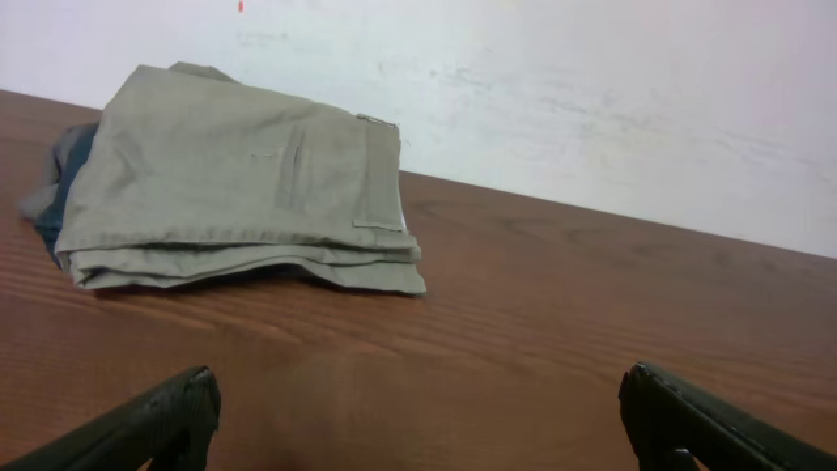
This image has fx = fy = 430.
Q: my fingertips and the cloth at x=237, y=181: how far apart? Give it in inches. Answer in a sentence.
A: The gap from the gripper tips to the cloth at x=237, y=181 is around 12.2 in.
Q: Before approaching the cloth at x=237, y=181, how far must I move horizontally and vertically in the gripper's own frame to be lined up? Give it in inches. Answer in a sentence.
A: In the gripper frame, pointing the fingers straight at the cloth at x=237, y=181 calls for a shift of 6.0 in to the left and 1.6 in down.
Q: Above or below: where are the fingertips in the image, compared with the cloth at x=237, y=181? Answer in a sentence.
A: In the image, the fingertips are below the cloth at x=237, y=181.
